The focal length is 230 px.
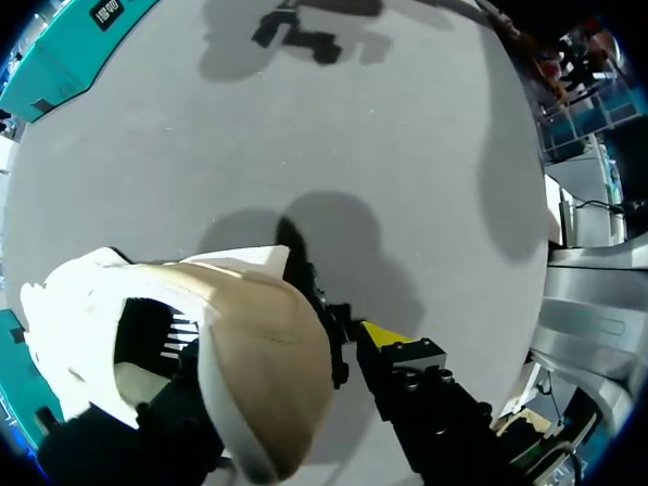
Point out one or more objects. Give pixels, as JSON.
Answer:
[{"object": "beige insole", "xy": [259, 361]}]

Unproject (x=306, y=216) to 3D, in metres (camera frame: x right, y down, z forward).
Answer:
(-0.011, -0.018, 0.151)

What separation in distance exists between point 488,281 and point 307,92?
22.4cm

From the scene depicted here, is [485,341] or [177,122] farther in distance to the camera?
[485,341]

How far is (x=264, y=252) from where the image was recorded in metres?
0.138

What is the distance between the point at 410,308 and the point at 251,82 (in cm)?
21.8

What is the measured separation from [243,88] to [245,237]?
12.2 cm

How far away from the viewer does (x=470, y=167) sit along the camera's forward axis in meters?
0.167

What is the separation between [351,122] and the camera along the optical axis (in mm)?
156

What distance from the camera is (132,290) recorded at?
6.3cm

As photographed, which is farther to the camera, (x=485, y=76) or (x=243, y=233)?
(x=485, y=76)

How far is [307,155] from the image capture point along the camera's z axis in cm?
15.2

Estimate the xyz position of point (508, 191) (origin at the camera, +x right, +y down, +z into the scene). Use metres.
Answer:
(0.187, -0.052, 0.173)

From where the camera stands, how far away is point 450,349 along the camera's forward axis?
0.531 feet

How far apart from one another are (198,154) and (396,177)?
0.148 metres

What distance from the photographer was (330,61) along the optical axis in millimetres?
155

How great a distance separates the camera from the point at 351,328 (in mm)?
153
